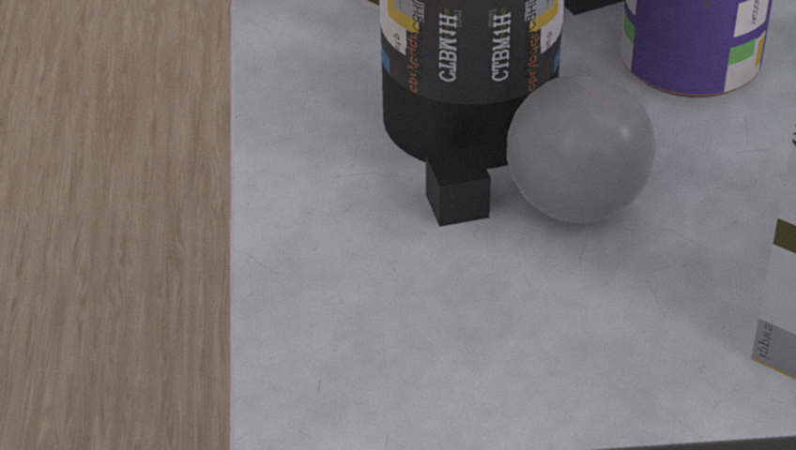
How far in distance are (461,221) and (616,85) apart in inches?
3.79

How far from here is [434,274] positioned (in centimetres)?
71.7

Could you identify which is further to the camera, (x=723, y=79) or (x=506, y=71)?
(x=723, y=79)

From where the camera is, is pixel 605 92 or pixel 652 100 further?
pixel 652 100

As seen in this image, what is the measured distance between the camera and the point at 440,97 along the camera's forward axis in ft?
2.45

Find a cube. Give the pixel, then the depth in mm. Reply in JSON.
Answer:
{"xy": [457, 186], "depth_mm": 728}

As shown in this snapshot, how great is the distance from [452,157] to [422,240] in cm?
4.2

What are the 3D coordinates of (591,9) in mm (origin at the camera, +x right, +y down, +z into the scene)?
(107, -119, 875)

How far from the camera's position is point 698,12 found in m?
0.78

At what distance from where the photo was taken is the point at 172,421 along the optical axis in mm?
1857

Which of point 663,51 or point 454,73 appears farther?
point 663,51

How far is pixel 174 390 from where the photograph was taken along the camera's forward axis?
189.5cm

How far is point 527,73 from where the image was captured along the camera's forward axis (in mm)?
744

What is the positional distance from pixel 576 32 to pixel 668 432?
0.947 ft

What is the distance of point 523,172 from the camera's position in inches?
28.07

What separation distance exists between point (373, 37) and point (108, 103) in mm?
1530

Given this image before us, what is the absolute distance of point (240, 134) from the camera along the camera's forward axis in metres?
0.80

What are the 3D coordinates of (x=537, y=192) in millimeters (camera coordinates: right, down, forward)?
(63, -15, 712)
